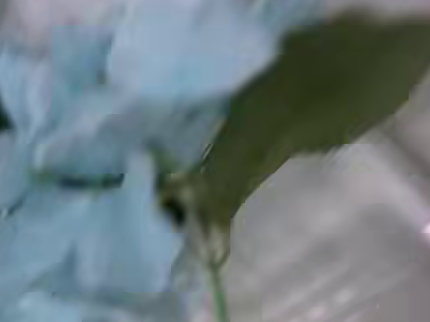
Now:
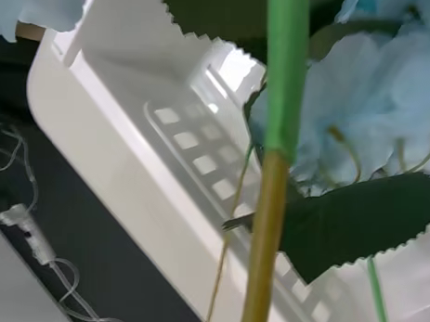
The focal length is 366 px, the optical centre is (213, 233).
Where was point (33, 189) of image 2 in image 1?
out of view
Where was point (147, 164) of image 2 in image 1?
out of view
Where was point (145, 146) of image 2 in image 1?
out of view
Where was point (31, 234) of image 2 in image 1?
out of view
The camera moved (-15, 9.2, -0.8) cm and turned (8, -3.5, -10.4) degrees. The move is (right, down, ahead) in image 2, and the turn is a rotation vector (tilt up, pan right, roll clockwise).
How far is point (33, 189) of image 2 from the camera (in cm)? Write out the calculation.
Same point in image 1: out of view, so can't triangulate
Estimated depth: about 171.0 cm
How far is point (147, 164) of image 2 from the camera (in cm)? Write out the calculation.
Same point in image 1: out of view, so can't triangulate
Estimated depth: about 26.7 cm
